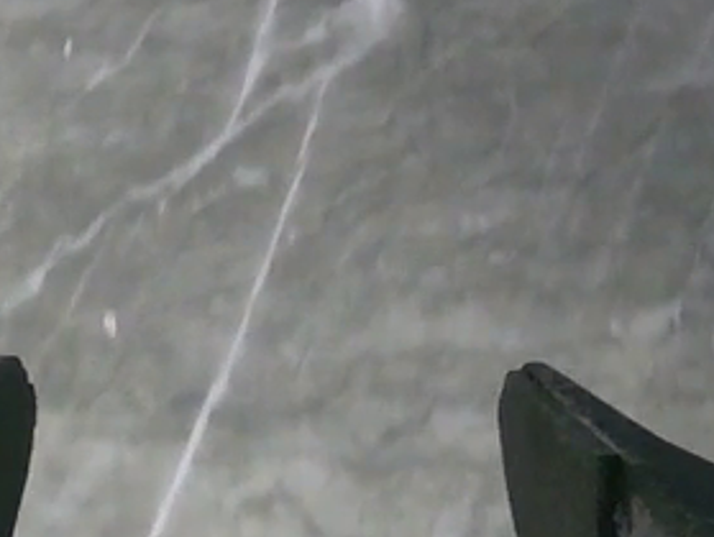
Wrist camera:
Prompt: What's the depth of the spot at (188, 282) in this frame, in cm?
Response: 26.2 cm

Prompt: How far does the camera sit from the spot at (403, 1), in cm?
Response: 25.3 cm

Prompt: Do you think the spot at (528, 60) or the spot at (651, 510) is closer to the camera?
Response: The spot at (651, 510)

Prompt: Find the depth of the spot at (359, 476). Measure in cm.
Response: 25.5 cm

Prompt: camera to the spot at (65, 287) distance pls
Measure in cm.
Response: 26.8 cm

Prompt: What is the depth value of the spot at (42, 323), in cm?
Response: 26.9 cm

